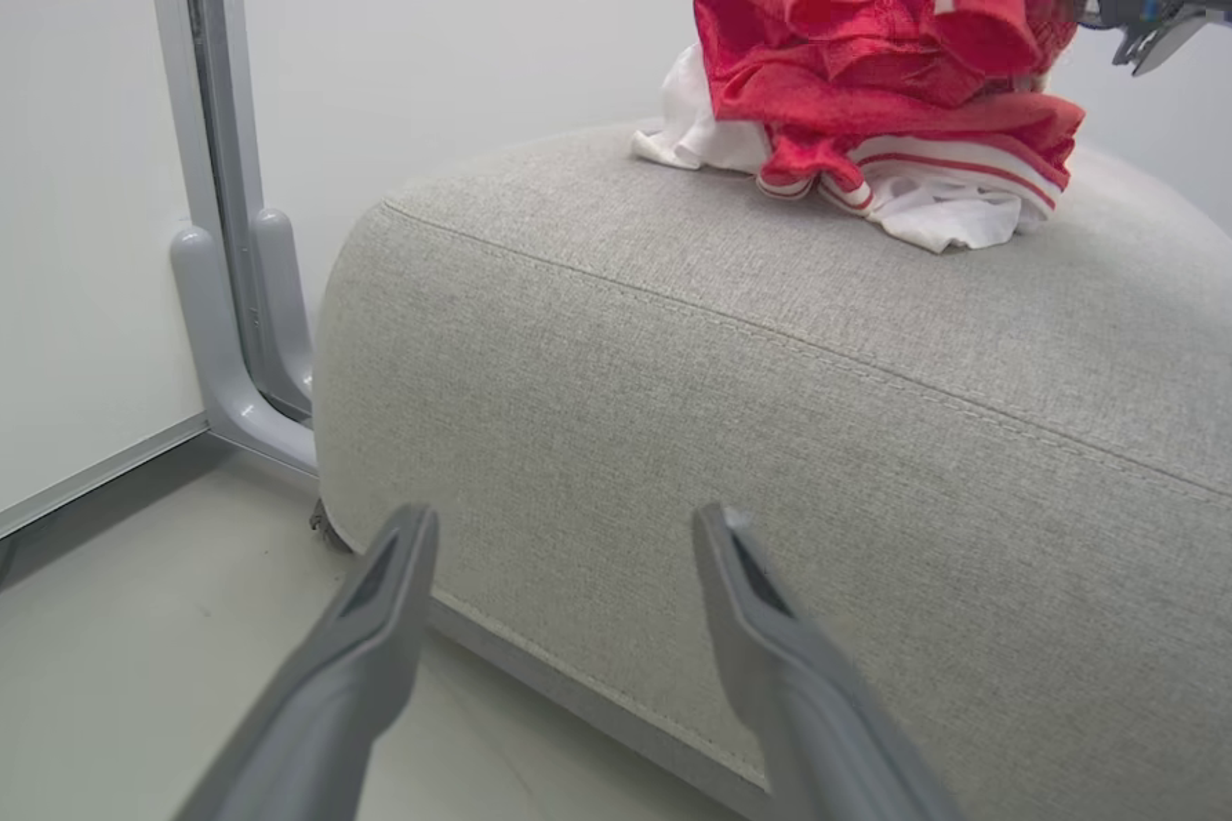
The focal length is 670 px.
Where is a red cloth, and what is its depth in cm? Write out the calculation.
Pixel: (842, 71)
Edges: (711, 95), (1045, 95)
Apparent span = 1045 - 711 = 334 px
Physical span ~ 15.4 cm
Depth = focal length * physical span / apparent span = 670 * 15.4 / 334 = 30.9 cm
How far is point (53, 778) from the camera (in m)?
0.41
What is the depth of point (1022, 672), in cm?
24.7
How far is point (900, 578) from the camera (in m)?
0.26
